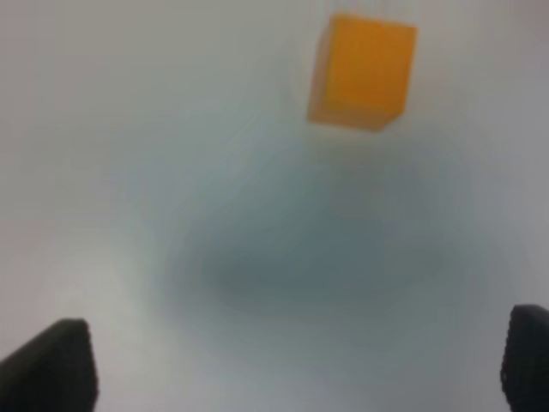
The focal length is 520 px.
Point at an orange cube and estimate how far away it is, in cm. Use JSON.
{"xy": [362, 73], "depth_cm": 23.4}
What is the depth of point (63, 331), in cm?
10.8
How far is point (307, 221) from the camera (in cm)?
27.1
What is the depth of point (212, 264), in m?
0.27
